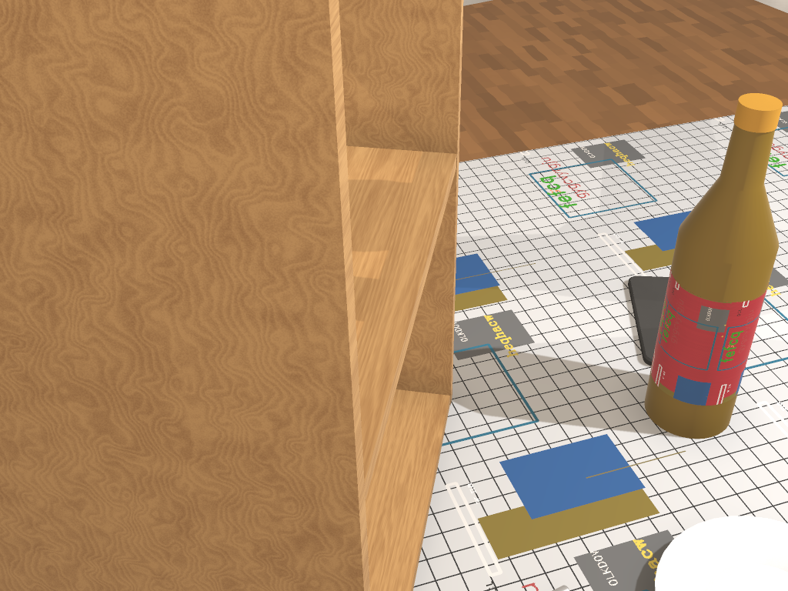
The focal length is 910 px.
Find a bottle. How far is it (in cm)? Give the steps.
Position in the image: (717, 285)
Opposite edges: (674, 251), (769, 278)
Apparent size = √((769 − 674)² + (278 − 251)²) = 99 px
Actual size ≈ 7.4 cm
Distance = focal length × actual size ÷ apparent size = 910 × 7.4 ÷ 99 = 68.0 cm
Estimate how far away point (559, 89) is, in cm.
345.5
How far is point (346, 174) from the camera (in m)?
0.324
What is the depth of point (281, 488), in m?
0.417
